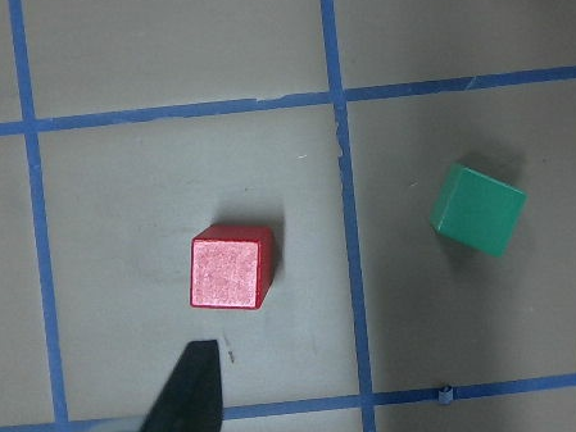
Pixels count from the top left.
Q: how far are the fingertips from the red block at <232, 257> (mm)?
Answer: 268 mm
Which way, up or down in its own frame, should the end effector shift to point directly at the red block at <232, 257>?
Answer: down
